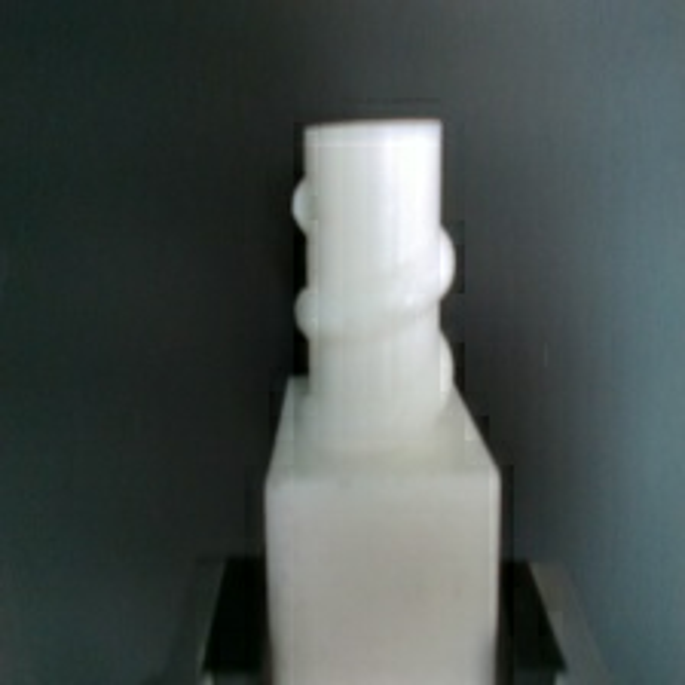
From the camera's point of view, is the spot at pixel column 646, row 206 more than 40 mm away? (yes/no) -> yes
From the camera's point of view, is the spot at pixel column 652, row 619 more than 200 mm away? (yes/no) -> no
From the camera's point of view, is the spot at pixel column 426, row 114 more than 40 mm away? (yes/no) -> yes
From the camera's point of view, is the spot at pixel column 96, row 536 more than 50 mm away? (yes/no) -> yes
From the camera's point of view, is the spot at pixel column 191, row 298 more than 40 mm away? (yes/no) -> yes
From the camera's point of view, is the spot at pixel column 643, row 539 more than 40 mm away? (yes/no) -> yes
